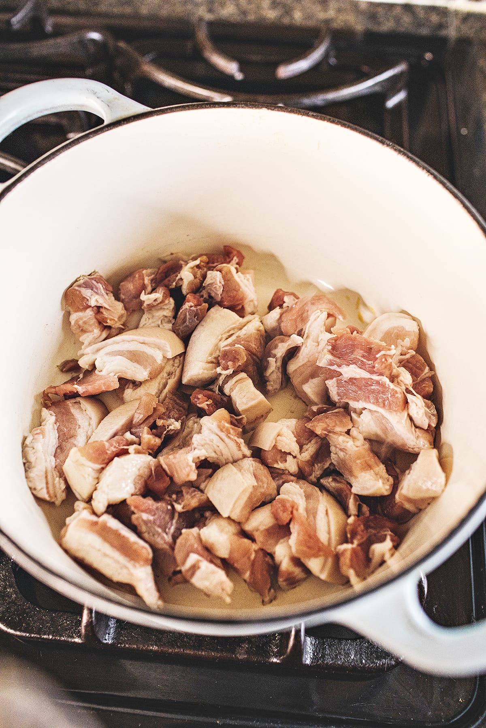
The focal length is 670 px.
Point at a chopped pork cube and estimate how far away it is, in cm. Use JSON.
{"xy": [58, 444], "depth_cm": 29.3}
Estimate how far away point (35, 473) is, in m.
0.283
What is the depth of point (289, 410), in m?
0.323
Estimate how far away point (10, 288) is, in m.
0.289
